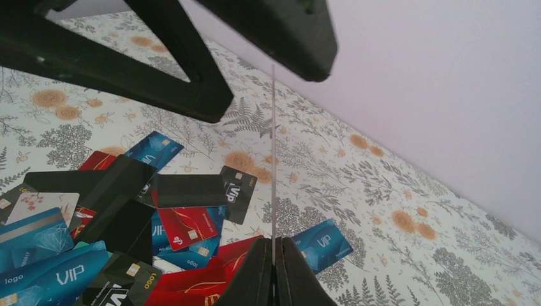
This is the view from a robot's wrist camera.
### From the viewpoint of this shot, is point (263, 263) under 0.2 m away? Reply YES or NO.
YES

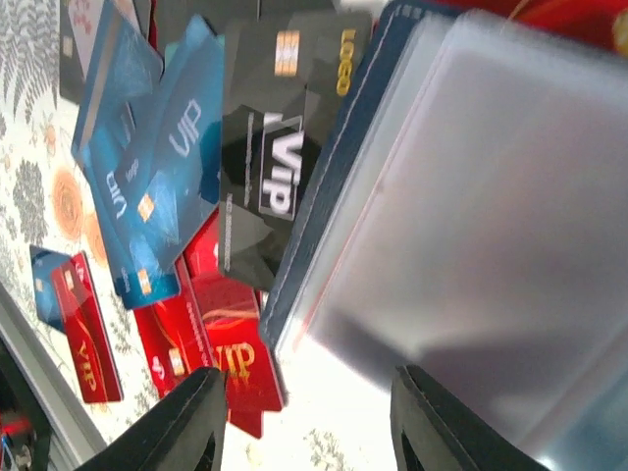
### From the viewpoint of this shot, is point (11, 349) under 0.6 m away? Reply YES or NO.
YES

